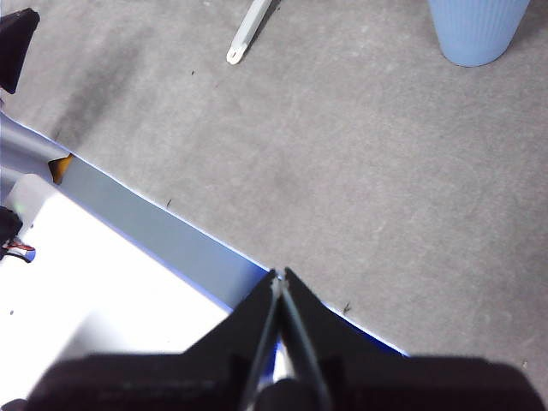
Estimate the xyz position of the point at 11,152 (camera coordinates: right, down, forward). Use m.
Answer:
(-0.943, -0.181, 1.357)

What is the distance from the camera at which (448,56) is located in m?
0.335

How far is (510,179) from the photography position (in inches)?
11.78

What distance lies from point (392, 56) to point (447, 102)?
2.77 inches

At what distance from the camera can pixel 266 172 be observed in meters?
0.382

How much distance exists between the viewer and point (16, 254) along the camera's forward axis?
0.467 metres

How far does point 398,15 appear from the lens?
372 millimetres

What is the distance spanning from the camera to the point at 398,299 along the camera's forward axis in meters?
0.308

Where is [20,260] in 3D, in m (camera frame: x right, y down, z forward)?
(-0.319, 0.069, 0.474)

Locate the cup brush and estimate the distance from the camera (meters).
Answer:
[249,29], 0.421 meters

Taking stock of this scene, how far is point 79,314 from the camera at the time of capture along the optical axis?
420 millimetres

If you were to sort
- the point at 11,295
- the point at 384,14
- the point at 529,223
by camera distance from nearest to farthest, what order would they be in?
the point at 529,223
the point at 384,14
the point at 11,295

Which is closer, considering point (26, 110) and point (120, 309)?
point (120, 309)

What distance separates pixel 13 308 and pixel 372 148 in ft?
1.473

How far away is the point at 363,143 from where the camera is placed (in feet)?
1.155

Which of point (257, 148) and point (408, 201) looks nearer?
point (408, 201)

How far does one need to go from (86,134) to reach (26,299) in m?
0.211

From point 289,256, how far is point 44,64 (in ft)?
1.591
